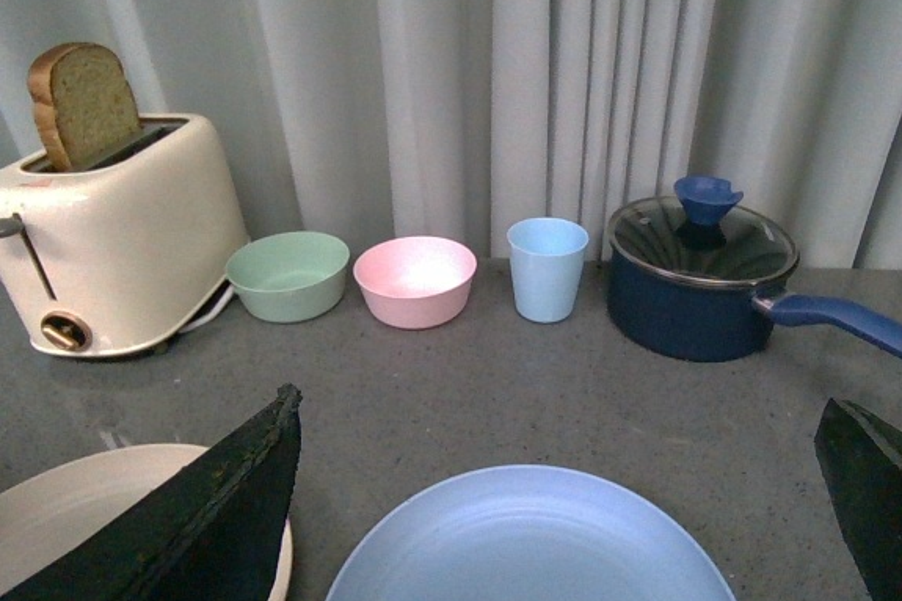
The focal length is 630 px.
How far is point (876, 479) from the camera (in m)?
0.09
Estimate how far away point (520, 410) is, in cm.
49.5
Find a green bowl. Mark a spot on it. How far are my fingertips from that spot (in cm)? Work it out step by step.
Where the fingertips would meet: pixel (551, 416), depth ~ 10.0 cm
Green bowl: pixel (308, 259), depth ~ 66.1 cm
Ahead = object depth - fingertip depth = 66.1 - 10.0 = 56.1 cm
Right of the fingertips ~ -21.3 cm
Down from the fingertips ~ -4.0 cm
Straight-line distance = sqrt(ahead**2 + right**2 + down**2) = sqrt(56.1**2 + (-21.3)**2 + (-4.0)**2) = 60.1 cm
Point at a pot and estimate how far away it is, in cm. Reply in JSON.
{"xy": [701, 267], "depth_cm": 51.8}
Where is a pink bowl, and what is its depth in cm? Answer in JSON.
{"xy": [413, 280], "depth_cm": 64.3}
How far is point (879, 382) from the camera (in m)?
0.53
